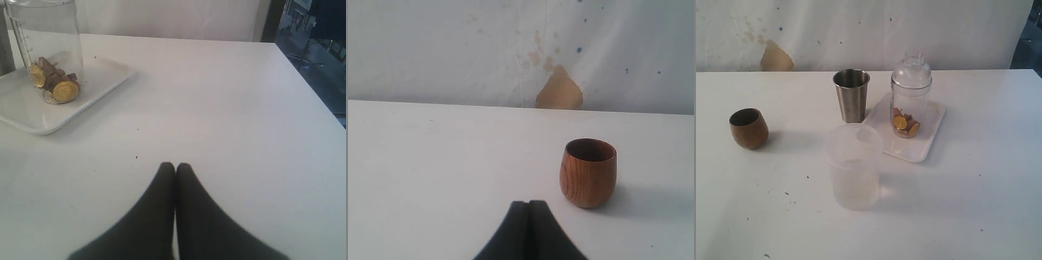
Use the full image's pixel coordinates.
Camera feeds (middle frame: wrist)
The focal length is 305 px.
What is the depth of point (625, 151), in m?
0.560
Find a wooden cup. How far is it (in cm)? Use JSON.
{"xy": [588, 172], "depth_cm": 38.1}
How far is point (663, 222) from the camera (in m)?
0.393
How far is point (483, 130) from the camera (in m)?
0.635
